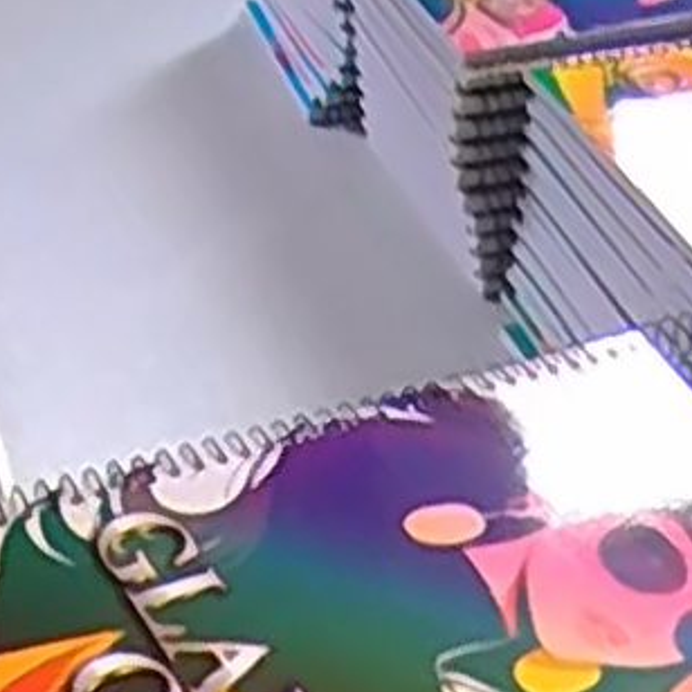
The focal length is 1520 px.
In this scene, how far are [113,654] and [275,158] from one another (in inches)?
18.05

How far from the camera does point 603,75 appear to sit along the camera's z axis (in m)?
0.595

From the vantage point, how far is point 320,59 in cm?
76.6

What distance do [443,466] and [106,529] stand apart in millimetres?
86

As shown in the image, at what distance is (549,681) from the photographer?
13.23 inches

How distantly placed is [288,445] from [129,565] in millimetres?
54

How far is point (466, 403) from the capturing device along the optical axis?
1.332 ft

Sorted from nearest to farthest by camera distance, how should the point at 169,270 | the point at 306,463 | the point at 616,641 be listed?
the point at 616,641, the point at 306,463, the point at 169,270

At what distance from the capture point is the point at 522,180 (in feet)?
2.061

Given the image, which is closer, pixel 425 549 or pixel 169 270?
pixel 425 549

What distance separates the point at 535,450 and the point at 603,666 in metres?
0.067

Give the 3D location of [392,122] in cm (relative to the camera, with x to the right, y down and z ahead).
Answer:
(2.2, -11.0, 74.5)

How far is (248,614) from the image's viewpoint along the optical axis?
1.147 feet

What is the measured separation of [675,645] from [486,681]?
0.044m

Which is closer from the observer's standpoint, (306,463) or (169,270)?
(306,463)

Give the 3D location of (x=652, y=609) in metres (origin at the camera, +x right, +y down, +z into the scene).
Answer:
(0.070, 0.060, 0.353)

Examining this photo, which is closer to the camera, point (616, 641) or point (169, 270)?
point (616, 641)

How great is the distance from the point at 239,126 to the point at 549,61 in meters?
0.219

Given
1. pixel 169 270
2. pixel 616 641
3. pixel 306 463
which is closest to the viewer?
pixel 616 641

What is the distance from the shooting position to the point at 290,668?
13.31 inches

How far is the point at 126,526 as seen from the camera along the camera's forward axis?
14.55 inches

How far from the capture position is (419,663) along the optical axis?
33.8 cm

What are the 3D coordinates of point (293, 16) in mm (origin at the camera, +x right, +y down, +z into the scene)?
(-28, -171, 788)
